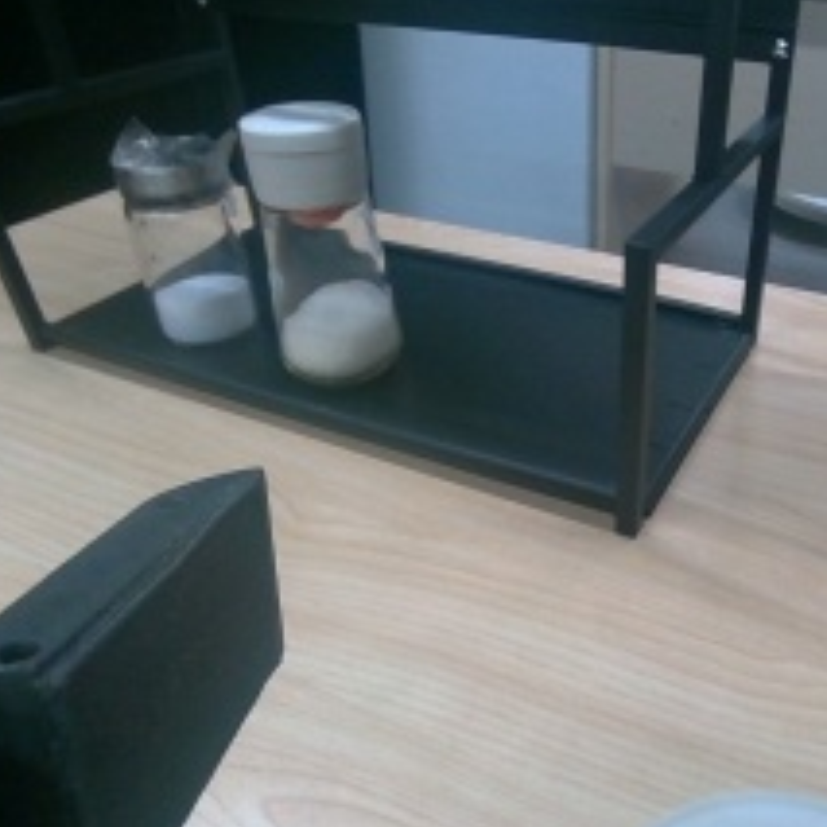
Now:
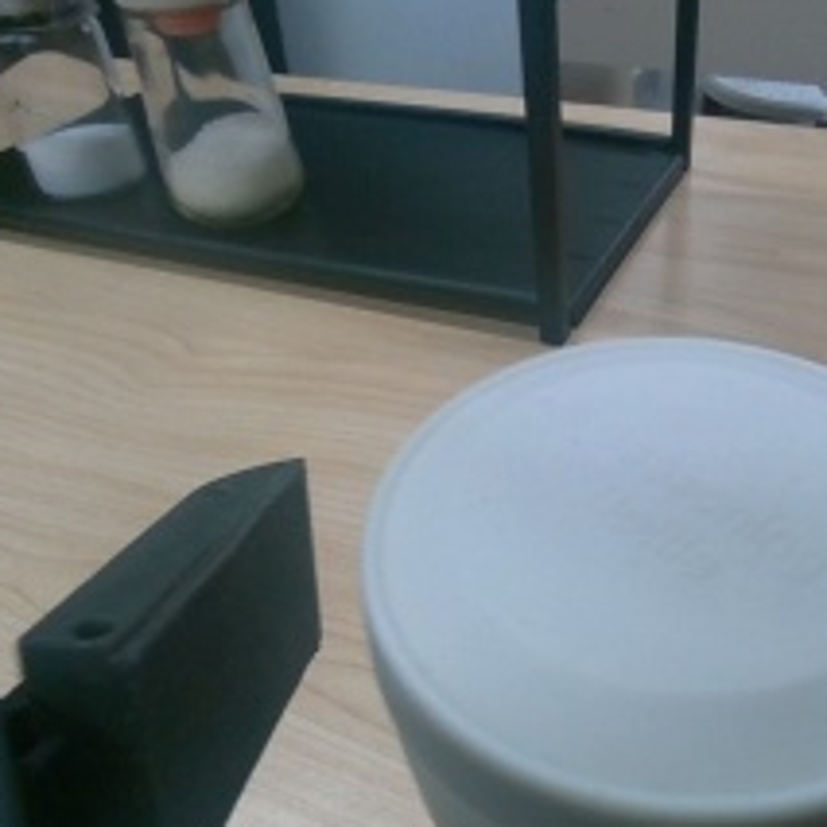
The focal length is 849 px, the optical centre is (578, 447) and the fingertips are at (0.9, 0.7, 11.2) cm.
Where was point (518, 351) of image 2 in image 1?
[594, 540]
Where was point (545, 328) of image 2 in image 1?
[621, 519]
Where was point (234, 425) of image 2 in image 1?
[336, 600]
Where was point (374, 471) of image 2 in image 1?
[464, 663]
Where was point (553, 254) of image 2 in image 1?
[635, 451]
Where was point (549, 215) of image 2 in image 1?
[629, 423]
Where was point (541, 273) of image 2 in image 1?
[623, 471]
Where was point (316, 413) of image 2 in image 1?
[410, 594]
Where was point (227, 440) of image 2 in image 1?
[329, 616]
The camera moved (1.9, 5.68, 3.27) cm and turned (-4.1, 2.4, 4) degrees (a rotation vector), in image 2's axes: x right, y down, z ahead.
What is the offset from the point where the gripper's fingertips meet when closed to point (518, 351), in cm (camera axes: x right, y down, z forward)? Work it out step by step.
In image 1: (594, 540)
Lens distortion: small
With the camera's turn undone = (594, 540) rotated by (4.1, -2.4, -4) degrees = (563, 479)
Parallax in y = 479 - 351 = 128 px
Pixels from centre = 479 - 447 = 32 px
Depth = (focal length * move down - pixels from centre * move ahead) / parallax = (849 * 5.68 - 32 * 3.27) / 128 = (4822.32 - 104.64) / 128 = 4717.68 / 128 = 36.9 cm
Right of the camera = (x - centre x) * depth / focal length = (518 - 578) * 36.9 / 849 = -2.6 cm
Down from the camera = (y - centre y) * depth / focal length = (351 - 447) * 36.9 / 849 = -4.2 cm
Offset = (right, down, depth) - fingertips = (-2.6, -4.2, 36.9) - (0.9, 0.7, 11.2) = (-3.5, -4.9, 25.7) cm
Between the fingers? no
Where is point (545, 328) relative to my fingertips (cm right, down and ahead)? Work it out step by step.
In image 1: (621, 519)
Lens distortion: small
With the camera's turn undone = (621, 519) rotated by (4.1, -2.4, -4) degrees = (588, 456)
Parallax in y = 456 - 328 = 128 px
Pixels from centre = 456 - 447 = 9 px
Depth = (focal length * move down - pixels from centre * move ahead) / parallax = (849 * 5.68 - 9 * 3.27) / 128 = (4822.32 - 29.43) / 128 = 4792.89 / 128 = 37.4 cm
Right of the camera = (x - centre x) * depth / focal length = (545 - 578) * 37.4 / 849 = -1.5 cm
Down from the camera = (y - centre y) * depth / focal length = (328 - 447) * 37.4 / 849 = -5.2 cm
Offset = (right, down, depth) - fingertips = (-1.5, -5.2, 37.4) - (0.9, 0.7, 11.2) = (-2.4, -5.9, 26.2) cm
Between the fingers? no
